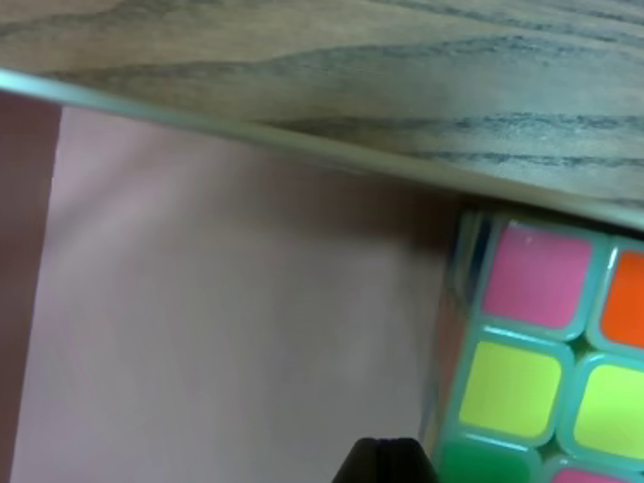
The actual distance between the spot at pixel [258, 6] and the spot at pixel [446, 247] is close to 8 centimeters.
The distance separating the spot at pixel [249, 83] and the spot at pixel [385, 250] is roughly 6 centimeters.
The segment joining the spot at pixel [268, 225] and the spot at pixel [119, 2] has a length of 7 centimeters.
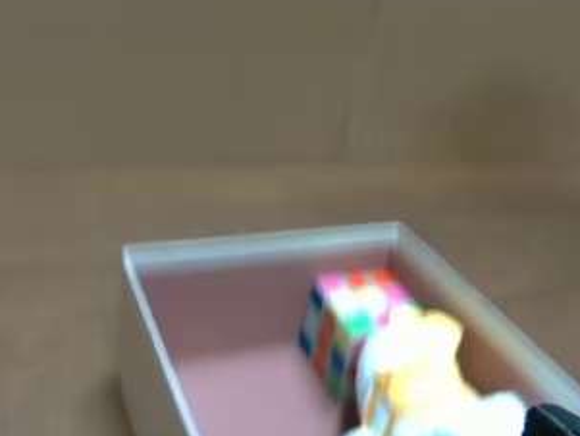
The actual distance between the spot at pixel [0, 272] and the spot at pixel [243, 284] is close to 19 centimeters.
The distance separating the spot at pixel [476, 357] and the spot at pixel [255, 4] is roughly 39 centimeters.
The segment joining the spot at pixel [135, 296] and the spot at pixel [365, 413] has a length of 14 centimeters.
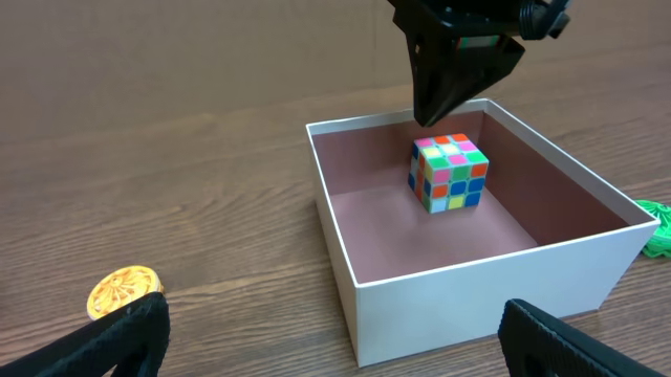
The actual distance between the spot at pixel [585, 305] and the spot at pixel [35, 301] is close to 44 centimeters.
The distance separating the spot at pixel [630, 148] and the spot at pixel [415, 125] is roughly 30 centimeters.
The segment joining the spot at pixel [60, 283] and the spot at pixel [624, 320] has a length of 46 centimeters.
